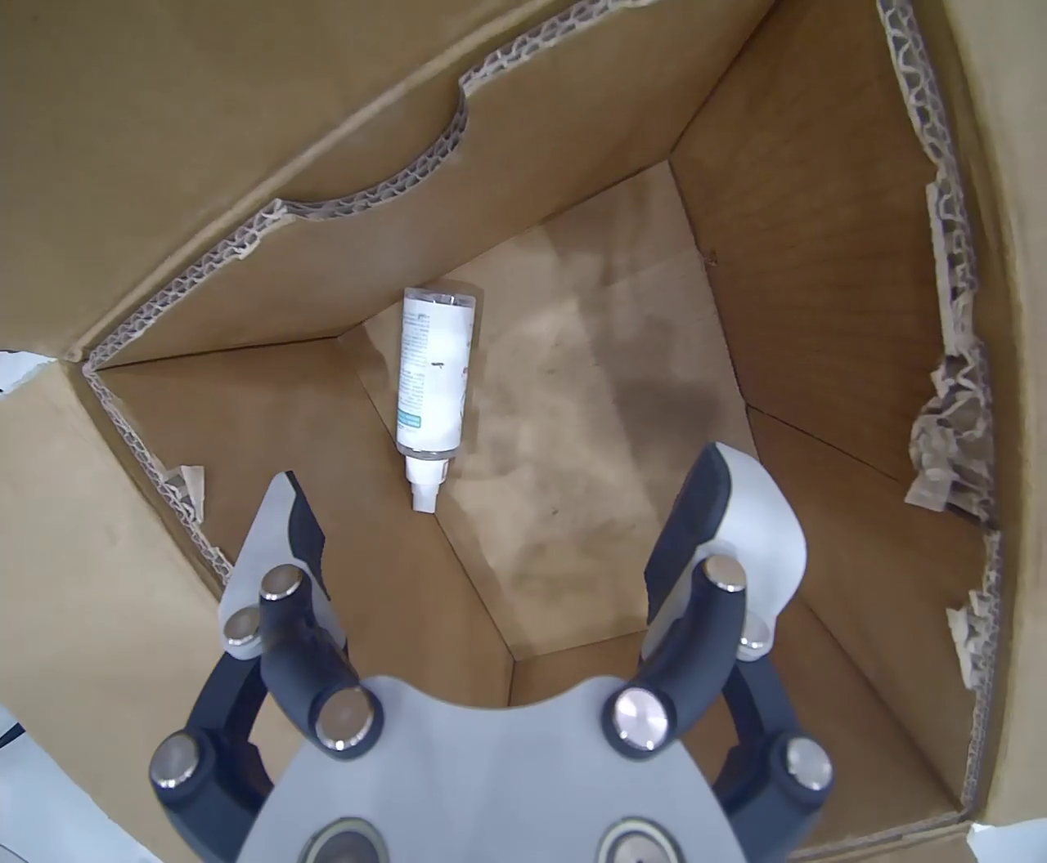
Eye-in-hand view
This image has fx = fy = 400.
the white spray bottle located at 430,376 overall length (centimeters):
14.1
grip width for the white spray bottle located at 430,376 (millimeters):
39
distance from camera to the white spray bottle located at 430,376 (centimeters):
22.5
